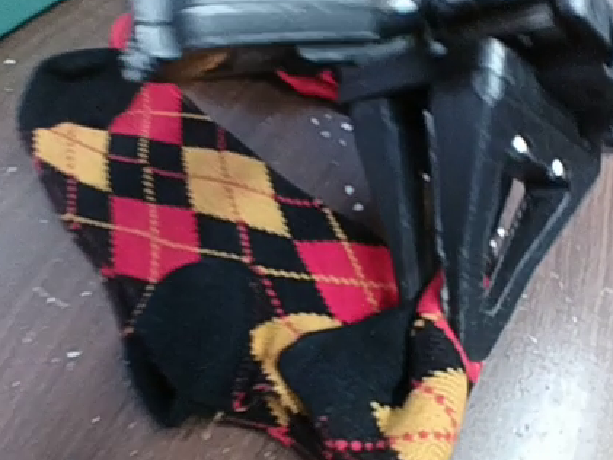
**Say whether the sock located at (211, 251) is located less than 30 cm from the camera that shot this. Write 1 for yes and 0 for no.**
1

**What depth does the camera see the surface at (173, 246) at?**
I'd estimate 17.7 cm.

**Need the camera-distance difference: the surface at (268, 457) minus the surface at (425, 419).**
The surface at (268, 457) is farther by 3.1 cm.

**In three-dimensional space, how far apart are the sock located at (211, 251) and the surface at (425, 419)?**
Approximately 9.9 cm.

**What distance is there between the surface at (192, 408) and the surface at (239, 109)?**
I'd say 14.6 cm.

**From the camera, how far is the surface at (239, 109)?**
Depth: 23.4 cm.

